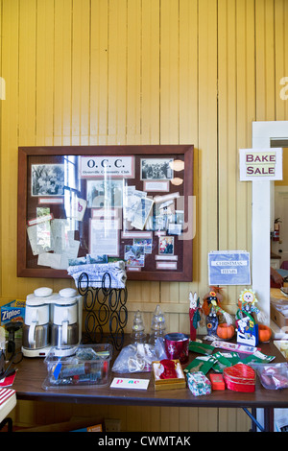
Q1. Checking: how far is the white coffee dispenser at (52, 321) from my camera right now? Give it in m. Format: JSON
A1. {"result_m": 1.73}

Q2. What depth would a depth sensor at the camera report for the clear plastic bag at (139, 357)? Give it in m. Format: JSON
A2. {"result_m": 1.63}

Q3. Depth ordering question: the surface at (228, 273) in front of the surface at (228, 386) relative to the camera? Format: JSON
A3. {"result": false}

Q4. Could you tell me how far apart the white coffee dispenser at (52, 321) and the black wire stand at (103, 311) really are? Give it in m. Format: JSON
A4. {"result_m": 0.37}

